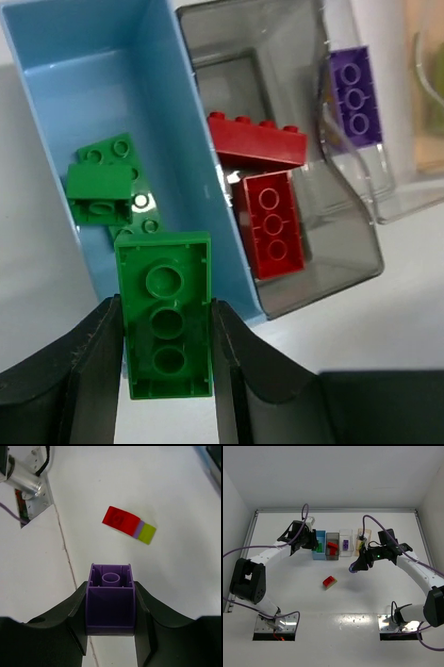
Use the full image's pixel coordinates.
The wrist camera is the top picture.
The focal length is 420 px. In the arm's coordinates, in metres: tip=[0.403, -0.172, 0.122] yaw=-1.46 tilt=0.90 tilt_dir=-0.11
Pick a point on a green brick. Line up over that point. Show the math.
Green brick: at (165, 316)
Going straight down, the gripper lands at: (167, 308)
Offset right in the picture ~ 0.000 m
Offset up in the picture ~ -0.003 m
Picture right, in the arm's axes = (cos(yaw), sin(yaw)) = (cos(-1.46), sin(-1.46)) = (0.111, -0.994)
Picture up, in the arm's axes = (-sin(yaw), cos(yaw)) = (0.994, 0.111)
Move = offset right * picture right + offset up * picture up = 0.000 * (0.111, -0.994) + (-0.003) * (0.994, 0.111) = (-0.003, 0.000) m
New position = tip + move = (0.403, -0.172) + (-0.003, 0.000) = (0.400, -0.172) m
Length of the move = sqrt((-0.003)**2 + 0.000**2) = 0.003 m
Already lined up (within 0.02 m)? 0.003 < 0.02, so yes
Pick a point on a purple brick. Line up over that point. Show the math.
Purple brick: at (354, 95)
Going straight down, the gripper lands at: (167, 308)
Offset right in the picture ~ 0.145 m
Offset up in the picture ~ 0.123 m
Picture right, in the arm's axes = (cos(yaw), sin(yaw)) = (cos(-1.46), sin(-1.46)) = (0.111, -0.994)
Picture up, in the arm's axes = (-sin(yaw), cos(yaw)) = (0.994, 0.111)
Move = offset right * picture right + offset up * picture up = 0.145 * (0.111, -0.994) + 0.123 * (0.994, 0.111) = (0.138, -0.130) m
New position = tip + move = (0.403, -0.172) + (0.138, -0.130) = (0.541, -0.302) m
Length of the move = sqrt(0.138**2 + (-0.130)**2) = 0.190 m
Already lined up (within 0.02 m)? 0.190 >= 0.02, so no
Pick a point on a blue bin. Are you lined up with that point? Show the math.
Blue bin: at (55, 63)
Going straight down, the gripper lands at: (167, 308)
Offset right in the picture ~ -0.041 m
Offset up in the picture ~ 0.129 m
Picture right, in the arm's axes = (cos(yaw), sin(yaw)) = (cos(-1.46), sin(-1.46)) = (0.111, -0.994)
Picture up, in the arm's axes = (-sin(yaw), cos(yaw)) = (0.994, 0.111)
Move = offset right * picture right + offset up * picture up = -0.041 * (0.111, -0.994) + 0.129 * (0.994, 0.111) = (0.124, 0.055) m
New position = tip + move = (0.403, -0.172) + (0.124, 0.055) = (0.527, -0.117) m
Length of the move = sqrt(0.124**2 + 0.055**2) = 0.136 m
Lined up (within 0.02 m)? 0.136 >= 0.02, so no
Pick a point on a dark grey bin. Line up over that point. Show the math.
Dark grey bin: at (267, 32)
Going straight down, the gripper lands at: (167, 308)
Offset right in the picture ~ 0.084 m
Offset up in the picture ~ 0.155 m
Picture right, in the arm's axes = (cos(yaw), sin(yaw)) = (cos(-1.46), sin(-1.46)) = (0.111, -0.994)
Picture up, in the arm's axes = (-sin(yaw), cos(yaw)) = (0.994, 0.111)
Move = offset right * picture right + offset up * picture up = 0.084 * (0.111, -0.994) + 0.155 * (0.994, 0.111) = (0.163, -0.066) m
New position = tip + move = (0.403, -0.172) + (0.163, -0.066) = (0.566, -0.238) m
Length of the move = sqrt(0.163**2 + (-0.066)**2) = 0.176 m
Already lined up (within 0.02 m)? 0.176 >= 0.02, so no
